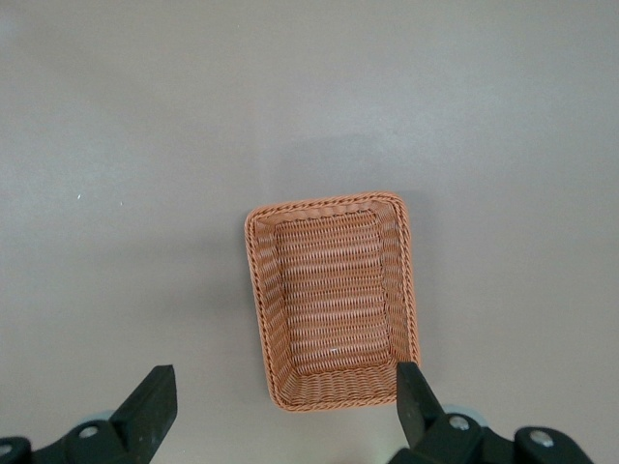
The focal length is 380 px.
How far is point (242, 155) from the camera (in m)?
0.607
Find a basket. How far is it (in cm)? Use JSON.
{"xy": [330, 258], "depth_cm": 62.3}
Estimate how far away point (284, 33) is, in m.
0.575
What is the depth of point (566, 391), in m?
0.643
